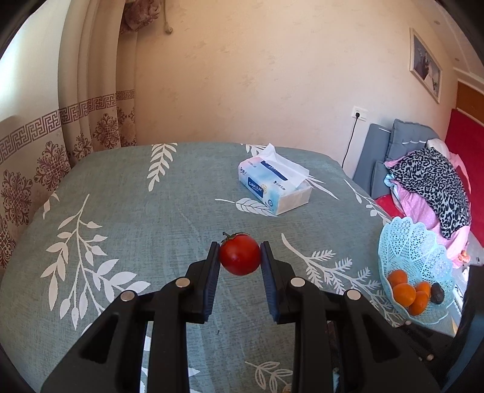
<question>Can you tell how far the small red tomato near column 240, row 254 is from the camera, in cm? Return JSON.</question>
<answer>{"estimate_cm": 10.8}</answer>
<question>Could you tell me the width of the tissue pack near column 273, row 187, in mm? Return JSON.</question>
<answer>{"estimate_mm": 94}</answer>
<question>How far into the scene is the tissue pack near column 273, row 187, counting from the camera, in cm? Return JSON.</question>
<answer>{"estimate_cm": 31.0}</answer>
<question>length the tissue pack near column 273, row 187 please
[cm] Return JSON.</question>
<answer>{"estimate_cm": 13.9}</answer>
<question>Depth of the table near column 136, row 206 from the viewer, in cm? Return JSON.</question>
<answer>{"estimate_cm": 28.9}</answer>
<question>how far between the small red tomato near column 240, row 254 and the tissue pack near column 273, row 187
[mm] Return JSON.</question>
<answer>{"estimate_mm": 216}</answer>
